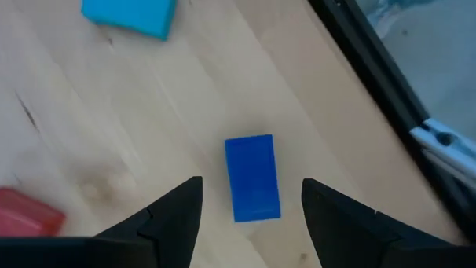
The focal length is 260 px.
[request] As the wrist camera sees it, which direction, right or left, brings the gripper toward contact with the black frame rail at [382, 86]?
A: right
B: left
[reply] A
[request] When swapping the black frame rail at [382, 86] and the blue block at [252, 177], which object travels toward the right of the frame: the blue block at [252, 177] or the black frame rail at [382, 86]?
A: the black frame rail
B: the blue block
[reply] B
